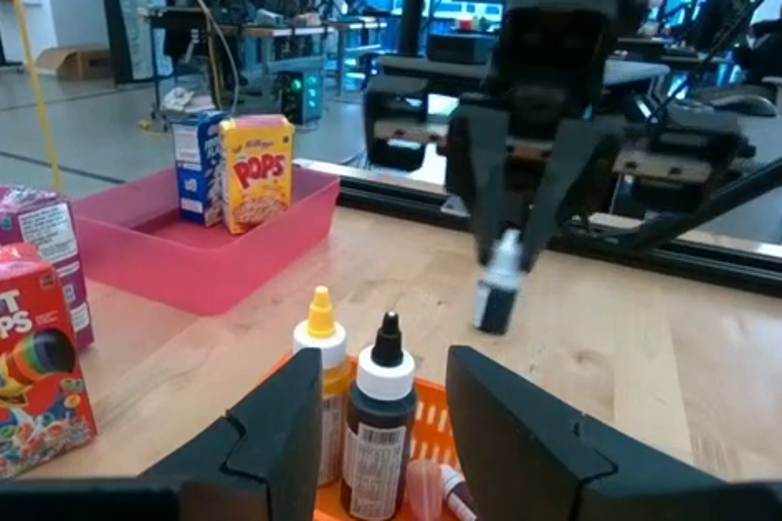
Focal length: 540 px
the dark white-tipped bottle near (x=501, y=277) fingertip range - 14.8 cm.
remaining stroke from the jaw tips to the yellow-capped bottle near (x=318, y=331) - 14.6 cm.
the yellow-capped bottle near (x=318, y=331) horizontal side vs hand - Left.
